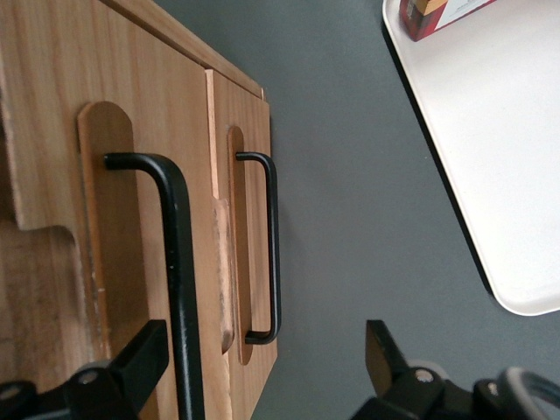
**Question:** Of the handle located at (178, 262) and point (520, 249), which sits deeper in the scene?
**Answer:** Point (520, 249).

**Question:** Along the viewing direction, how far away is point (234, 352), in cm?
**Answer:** Roughly 28.2 cm.

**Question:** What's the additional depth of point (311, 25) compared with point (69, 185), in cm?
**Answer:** Roughly 24.8 cm.

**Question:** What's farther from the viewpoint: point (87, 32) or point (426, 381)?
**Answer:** Point (87, 32).

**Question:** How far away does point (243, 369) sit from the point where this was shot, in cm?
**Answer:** Roughly 30.7 cm.

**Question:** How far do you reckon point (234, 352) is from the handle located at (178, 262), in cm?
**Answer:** Roughly 17.3 cm.

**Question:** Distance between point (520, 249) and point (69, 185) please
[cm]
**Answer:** Roughly 40.9 cm.

